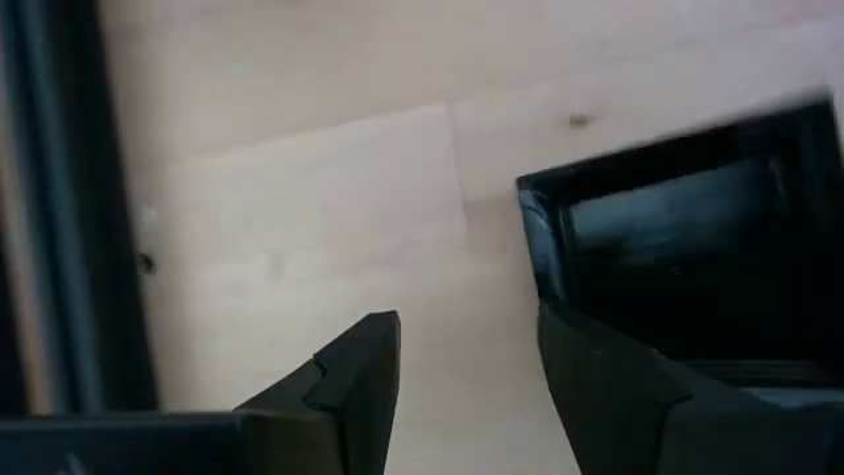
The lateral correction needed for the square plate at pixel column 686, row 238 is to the right.
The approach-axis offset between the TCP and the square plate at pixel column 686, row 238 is 1 cm.
